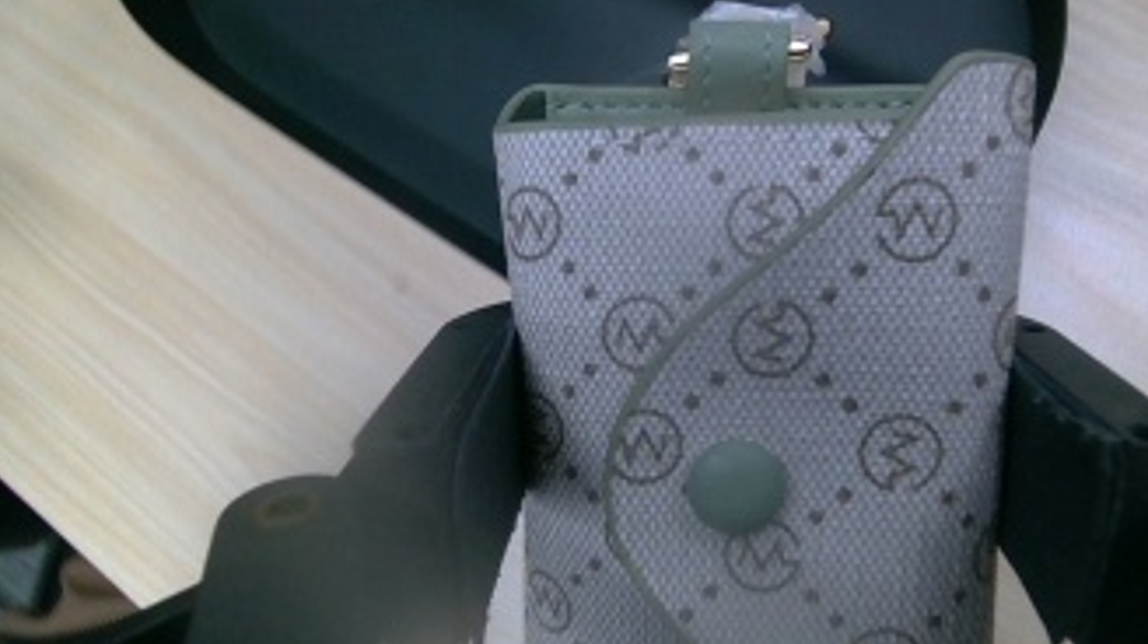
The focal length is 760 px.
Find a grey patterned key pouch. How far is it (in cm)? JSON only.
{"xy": [761, 229], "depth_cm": 7.7}
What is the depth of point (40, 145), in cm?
27.8
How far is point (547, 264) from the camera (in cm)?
8.2
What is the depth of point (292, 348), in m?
0.25
